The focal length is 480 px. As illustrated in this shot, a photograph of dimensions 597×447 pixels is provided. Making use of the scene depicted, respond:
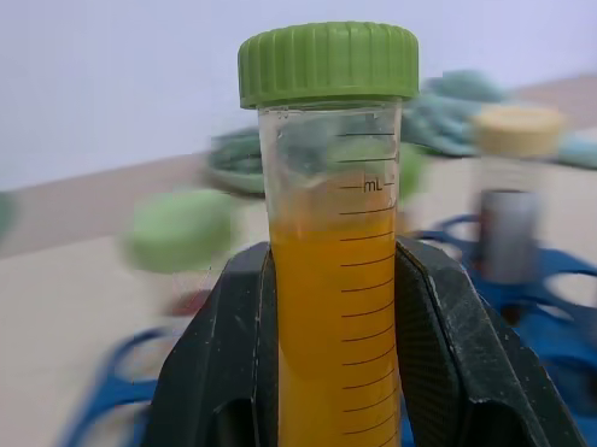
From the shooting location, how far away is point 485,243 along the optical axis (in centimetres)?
21.6

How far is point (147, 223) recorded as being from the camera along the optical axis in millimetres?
132

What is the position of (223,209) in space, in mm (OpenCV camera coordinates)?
(-22, -4, 139)

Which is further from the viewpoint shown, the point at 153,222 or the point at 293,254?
the point at 153,222

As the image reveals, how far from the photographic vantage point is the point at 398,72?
0.079m

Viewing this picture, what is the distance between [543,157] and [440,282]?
130 millimetres

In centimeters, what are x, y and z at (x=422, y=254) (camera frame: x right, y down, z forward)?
(2.3, 0.6, 8.7)

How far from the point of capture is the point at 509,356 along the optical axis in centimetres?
6.4

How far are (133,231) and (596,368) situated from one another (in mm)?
162

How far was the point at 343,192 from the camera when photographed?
0.268ft

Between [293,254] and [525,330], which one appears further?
[525,330]

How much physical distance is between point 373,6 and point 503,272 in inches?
19.65

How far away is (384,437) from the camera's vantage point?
96mm

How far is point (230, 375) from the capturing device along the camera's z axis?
0.062 meters

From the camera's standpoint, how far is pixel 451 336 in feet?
0.218

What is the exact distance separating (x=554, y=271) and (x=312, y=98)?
0.624ft

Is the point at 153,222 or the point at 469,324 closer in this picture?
the point at 469,324

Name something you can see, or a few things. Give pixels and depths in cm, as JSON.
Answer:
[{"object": "green-capped yellow tube", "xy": [333, 283], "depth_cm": 8.5}]
